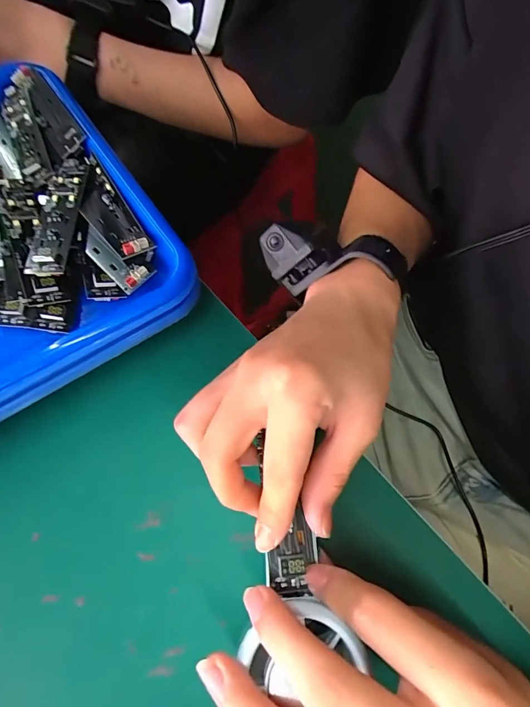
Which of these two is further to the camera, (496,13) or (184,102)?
(184,102)

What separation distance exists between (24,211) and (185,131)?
8.57 inches

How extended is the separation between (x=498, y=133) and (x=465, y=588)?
24.8 cm

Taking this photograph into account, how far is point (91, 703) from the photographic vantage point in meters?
0.196

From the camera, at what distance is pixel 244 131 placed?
1.262 feet

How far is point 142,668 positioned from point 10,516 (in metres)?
0.112

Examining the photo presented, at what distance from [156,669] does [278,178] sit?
605 mm

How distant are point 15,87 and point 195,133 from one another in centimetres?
16.4

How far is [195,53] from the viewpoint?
0.367m

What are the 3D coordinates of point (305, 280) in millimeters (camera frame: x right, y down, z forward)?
(26, -48, 253)

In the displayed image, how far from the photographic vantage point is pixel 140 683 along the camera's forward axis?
200 mm

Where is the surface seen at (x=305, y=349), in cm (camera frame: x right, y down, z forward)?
(1.9, -0.2, 17.5)

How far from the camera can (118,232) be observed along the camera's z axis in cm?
24.5

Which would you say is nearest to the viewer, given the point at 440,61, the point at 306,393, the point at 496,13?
the point at 306,393

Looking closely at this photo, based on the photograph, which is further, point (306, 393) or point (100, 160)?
point (100, 160)

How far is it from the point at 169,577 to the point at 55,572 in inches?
2.53

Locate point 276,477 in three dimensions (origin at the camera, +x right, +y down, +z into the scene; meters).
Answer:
(0.005, 0.056, 0.173)

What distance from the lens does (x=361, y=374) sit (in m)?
0.185

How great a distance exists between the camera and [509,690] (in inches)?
5.10

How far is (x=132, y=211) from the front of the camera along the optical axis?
9.98 inches

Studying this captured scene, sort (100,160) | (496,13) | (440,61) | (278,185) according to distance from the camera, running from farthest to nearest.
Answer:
(278,185)
(100,160)
(440,61)
(496,13)

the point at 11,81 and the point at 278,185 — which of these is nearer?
the point at 11,81

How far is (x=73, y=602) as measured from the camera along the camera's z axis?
0.213m
